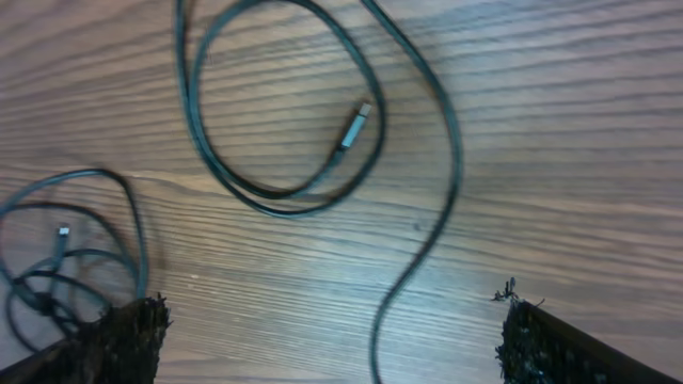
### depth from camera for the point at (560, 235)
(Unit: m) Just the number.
0.205

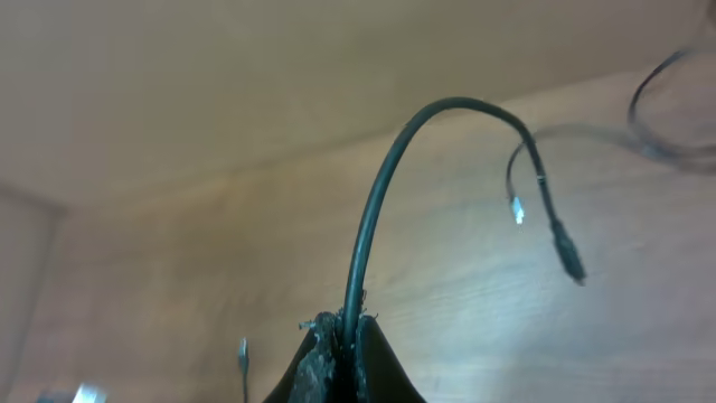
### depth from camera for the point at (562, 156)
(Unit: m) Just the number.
0.507

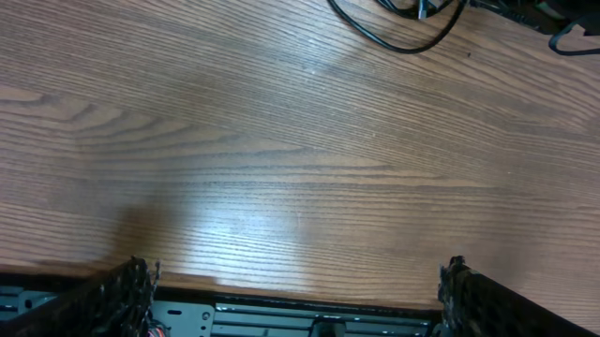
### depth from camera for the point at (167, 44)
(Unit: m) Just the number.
0.283

